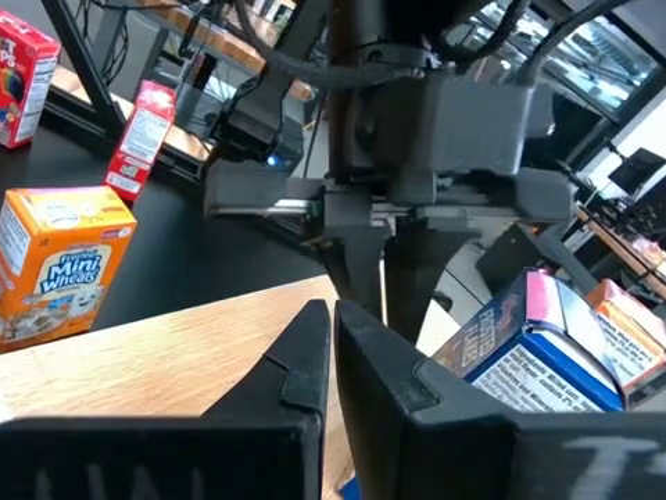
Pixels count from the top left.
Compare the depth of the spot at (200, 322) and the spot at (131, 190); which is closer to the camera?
The spot at (200, 322).
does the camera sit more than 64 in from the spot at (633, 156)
Yes.
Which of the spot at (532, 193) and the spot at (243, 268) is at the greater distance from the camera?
The spot at (243, 268).
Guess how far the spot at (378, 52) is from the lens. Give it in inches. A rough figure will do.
Roughly 9 in.
